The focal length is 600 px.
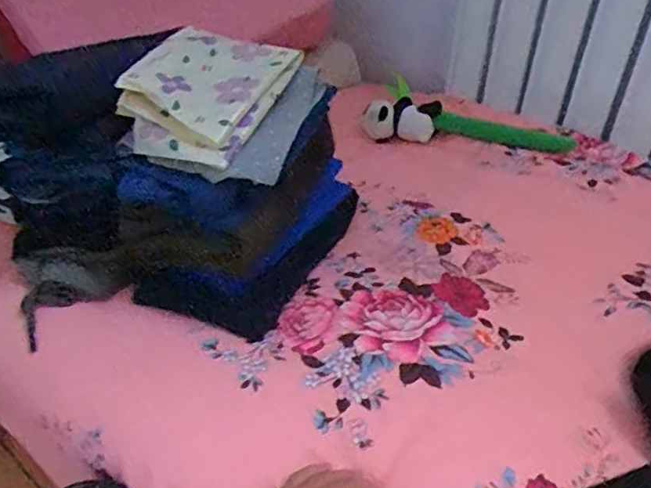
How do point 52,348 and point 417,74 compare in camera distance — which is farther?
point 417,74

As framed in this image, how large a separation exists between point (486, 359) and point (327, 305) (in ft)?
0.622

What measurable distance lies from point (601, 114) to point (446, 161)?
273mm

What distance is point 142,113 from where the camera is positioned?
66.4 centimetres

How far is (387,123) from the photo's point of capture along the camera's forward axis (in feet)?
3.503

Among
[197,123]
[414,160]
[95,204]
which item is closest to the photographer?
[197,123]

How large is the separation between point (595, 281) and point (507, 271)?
0.364 ft

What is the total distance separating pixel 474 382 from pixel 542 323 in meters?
0.135

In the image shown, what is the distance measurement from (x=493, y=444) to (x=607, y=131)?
0.670 meters

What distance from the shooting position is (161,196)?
2.256 feet

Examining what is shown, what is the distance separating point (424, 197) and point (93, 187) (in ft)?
1.555

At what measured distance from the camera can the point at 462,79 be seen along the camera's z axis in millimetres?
1168

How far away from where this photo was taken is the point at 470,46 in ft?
3.696

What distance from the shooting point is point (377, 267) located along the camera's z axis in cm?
77.6

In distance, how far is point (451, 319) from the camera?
0.705 m

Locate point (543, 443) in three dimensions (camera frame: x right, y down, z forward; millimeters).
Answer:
(209, 192, 572)

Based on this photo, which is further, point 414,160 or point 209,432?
point 414,160

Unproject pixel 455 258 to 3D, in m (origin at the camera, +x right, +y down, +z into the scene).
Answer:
(0.176, 0.019, 0.805)

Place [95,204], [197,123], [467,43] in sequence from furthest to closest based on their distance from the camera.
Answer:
[467,43]
[95,204]
[197,123]

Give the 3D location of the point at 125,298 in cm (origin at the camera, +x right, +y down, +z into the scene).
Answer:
(-24.1, 6.5, 71.8)

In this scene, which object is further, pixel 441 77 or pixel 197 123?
pixel 441 77

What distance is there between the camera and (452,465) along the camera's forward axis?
1.833ft

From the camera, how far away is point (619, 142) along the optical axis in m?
1.014
